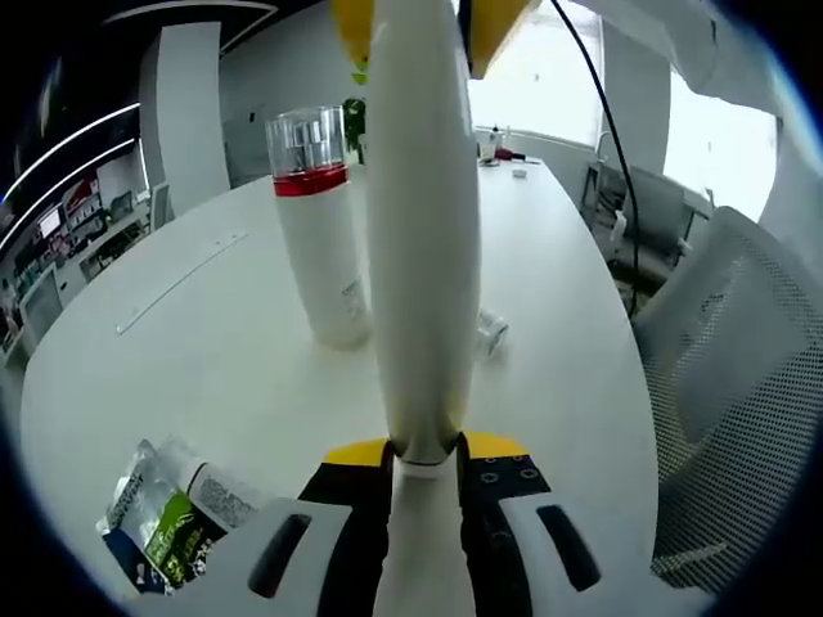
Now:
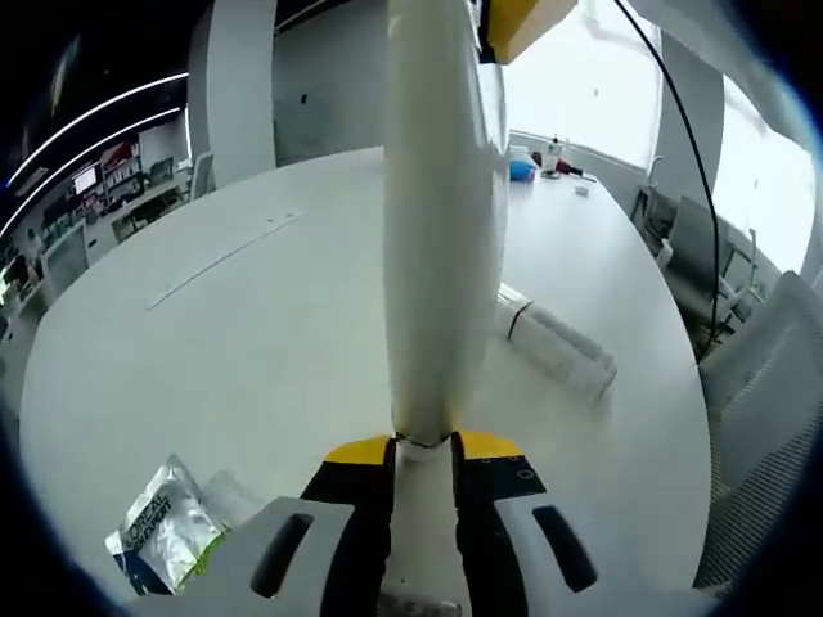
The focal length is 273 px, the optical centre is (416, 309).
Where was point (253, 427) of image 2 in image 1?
[205, 403]
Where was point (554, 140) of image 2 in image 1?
[495, 129]
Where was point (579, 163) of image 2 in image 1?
[522, 148]
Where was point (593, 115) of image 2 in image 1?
[535, 99]
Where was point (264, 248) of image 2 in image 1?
[214, 266]
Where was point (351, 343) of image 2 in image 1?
[277, 330]
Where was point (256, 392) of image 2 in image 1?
[207, 377]
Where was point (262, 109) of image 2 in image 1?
[212, 133]
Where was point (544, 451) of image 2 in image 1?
hidden
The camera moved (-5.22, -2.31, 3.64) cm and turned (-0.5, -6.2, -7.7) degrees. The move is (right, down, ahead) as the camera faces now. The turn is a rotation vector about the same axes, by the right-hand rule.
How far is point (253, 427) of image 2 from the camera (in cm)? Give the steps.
Same point in image 1: (205, 403)
Lens distortion: too large to triangulate
Depth by eye ≈ 13.4 cm
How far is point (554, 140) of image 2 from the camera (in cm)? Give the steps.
Same point in image 1: (495, 129)
Lens distortion: too large to triangulate
Depth by eye ≈ 109.0 cm
